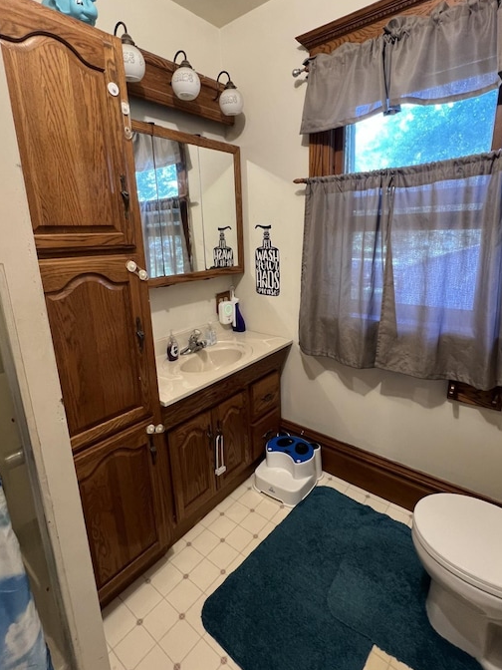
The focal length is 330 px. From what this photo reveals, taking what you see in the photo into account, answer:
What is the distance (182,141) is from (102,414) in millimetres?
1396

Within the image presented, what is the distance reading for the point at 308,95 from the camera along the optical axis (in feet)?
5.16

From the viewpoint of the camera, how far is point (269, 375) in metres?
2.05

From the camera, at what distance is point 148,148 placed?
1.56m

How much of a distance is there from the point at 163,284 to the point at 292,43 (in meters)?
1.42

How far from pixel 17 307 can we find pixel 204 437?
1133mm

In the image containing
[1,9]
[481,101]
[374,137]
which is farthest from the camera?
[374,137]

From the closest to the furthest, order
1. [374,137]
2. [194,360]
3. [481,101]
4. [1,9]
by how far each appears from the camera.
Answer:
[1,9] < [481,101] < [374,137] < [194,360]

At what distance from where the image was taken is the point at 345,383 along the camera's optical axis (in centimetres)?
193

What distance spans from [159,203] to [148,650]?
1.86m

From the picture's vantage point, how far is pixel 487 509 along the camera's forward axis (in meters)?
1.31

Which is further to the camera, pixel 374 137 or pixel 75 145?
pixel 374 137

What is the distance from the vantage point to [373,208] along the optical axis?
1.53m

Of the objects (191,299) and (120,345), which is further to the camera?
(191,299)

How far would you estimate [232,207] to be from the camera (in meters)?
1.99

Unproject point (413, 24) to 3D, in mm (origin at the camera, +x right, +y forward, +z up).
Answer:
(658, 1265, 1258)

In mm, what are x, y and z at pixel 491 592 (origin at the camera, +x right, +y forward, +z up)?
(726, 1052, -771)

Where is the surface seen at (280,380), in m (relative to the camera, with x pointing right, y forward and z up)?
(0.19, 2.20, -0.29)

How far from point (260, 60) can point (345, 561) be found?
260 cm

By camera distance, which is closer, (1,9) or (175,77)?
(1,9)

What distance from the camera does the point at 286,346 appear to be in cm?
205

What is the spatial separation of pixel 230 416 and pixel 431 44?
6.07ft

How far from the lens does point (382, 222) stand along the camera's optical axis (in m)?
1.51
